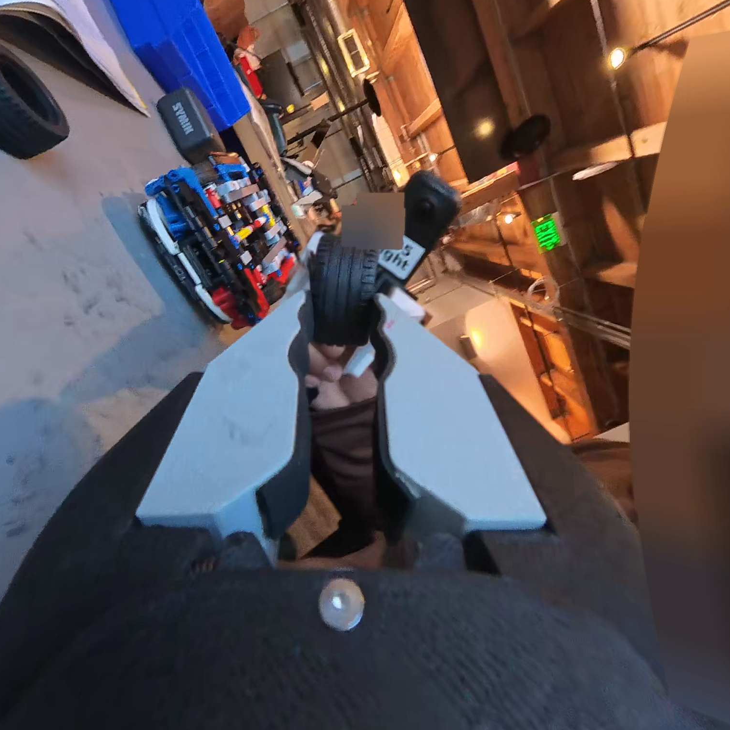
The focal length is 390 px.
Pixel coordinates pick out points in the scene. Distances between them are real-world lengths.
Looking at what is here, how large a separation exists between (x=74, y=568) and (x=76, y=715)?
2.0 cm

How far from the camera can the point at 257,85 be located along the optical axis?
4.50m

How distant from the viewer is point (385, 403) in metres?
0.09

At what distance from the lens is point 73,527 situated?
0.203ft

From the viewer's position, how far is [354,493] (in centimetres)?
39.7

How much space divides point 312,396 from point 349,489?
0.372 ft

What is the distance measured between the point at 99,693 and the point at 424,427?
0.199 ft

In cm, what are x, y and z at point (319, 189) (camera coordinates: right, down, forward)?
(-12.6, -48.0, 100.7)

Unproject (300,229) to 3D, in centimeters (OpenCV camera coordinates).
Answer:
(-14.7, -30.5, 83.0)

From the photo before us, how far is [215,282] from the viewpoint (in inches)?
10.57

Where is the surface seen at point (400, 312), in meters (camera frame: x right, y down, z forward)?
(0.010, -0.017, 0.118)

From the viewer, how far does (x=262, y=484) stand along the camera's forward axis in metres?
0.07

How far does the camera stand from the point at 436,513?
6.9cm

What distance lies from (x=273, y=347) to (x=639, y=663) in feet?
0.28

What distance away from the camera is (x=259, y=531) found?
72 mm

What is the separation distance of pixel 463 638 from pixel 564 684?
0.036 ft

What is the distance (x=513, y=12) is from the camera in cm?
347.8
